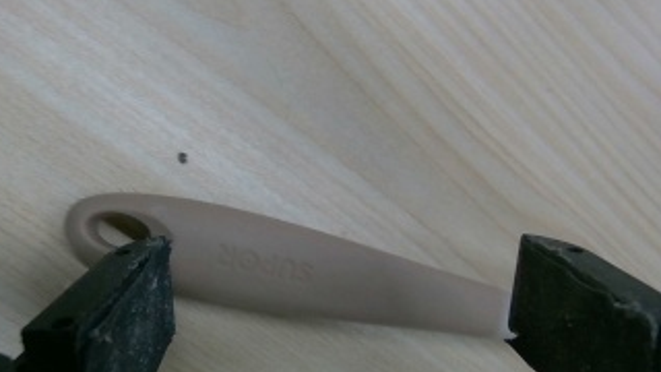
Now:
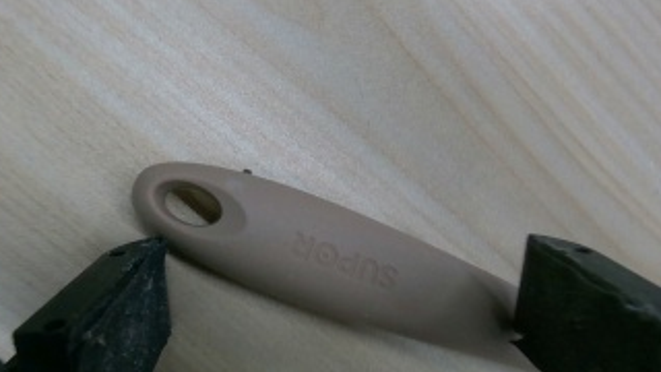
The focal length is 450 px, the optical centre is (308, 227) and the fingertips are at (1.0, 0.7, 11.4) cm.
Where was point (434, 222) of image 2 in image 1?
[352, 189]
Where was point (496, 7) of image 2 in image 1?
[391, 0]
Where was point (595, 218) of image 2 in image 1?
[488, 178]
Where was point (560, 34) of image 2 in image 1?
[447, 22]
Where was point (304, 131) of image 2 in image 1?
[231, 116]
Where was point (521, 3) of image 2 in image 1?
out of view
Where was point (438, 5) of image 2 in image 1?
out of view
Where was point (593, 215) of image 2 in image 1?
[486, 176]
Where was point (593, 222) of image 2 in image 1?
[486, 182]
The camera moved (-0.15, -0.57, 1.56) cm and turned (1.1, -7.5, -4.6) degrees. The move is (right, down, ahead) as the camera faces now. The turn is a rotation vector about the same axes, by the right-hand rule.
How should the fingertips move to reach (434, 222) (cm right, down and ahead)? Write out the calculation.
Same point in image 1: (352, 189)
Lens distortion: small
Corrected for the turn = (352, 189) rotated by (-1.1, 7.5, 4.6) degrees = (415, 203)
Disparity in x = 415 - 434 = -19 px
Pixels from centre = 415 - 308 = 107 px
Depth = (focal length * move right - pixels from centre * move ahead) / disparity = (450 * (-0.15) - 107 * 1.56) / (-19) = (-67.5 - 166.92) / (-19) = -234.42 / (-19) = 12.3 cm
Right of the camera = (x - centre x) * depth / focal length = (434 - 308) * 12.3 / 450 = 3.4 cm
Down from the camera = (y - centre y) * depth / focal length = (222 - 227) * 12.3 / 450 = -0.1 cm
From the fingertips = (right, down, depth) - fingertips = (3.4, -0.1, 12.3) - (1.0, 0.7, 11.4) = (2.4, -0.8, 0.9) cm
If I closed now, would that point be between the fingertips? maybe
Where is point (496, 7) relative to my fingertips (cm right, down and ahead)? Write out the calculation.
Same point in image 1: (391, 0)
Lens distortion: small
Corrected for the turn = (391, 0) rotated by (-1.1, 7.5, 4.6) degrees = (471, 13)
Disparity in x = 471 - 496 = -25 px
Pixels from centre = 471 - 308 = 163 px
Depth = (focal length * move right - pixels from centre * move ahead) / disparity = (450 * (-0.15) - 163 * 1.56) / (-25) = (-67.5 - 254.28) / (-25) = -321.78 / (-25) = 12.9 cm
Right of the camera = (x - centre x) * depth / focal length = (496 - 308) * 12.9 / 450 = 5.4 cm
Down from the camera = (y - centre y) * depth / focal length = (7 - 227) * 12.9 / 450 = -6.3 cm
From the fingertips = (right, down, depth) - fingertips = (5.4, -6.3, 12.9) - (1.0, 0.7, 11.4) = (4.4, -7.0, 1.5) cm
If I closed now, would that point be between the fingertips? no
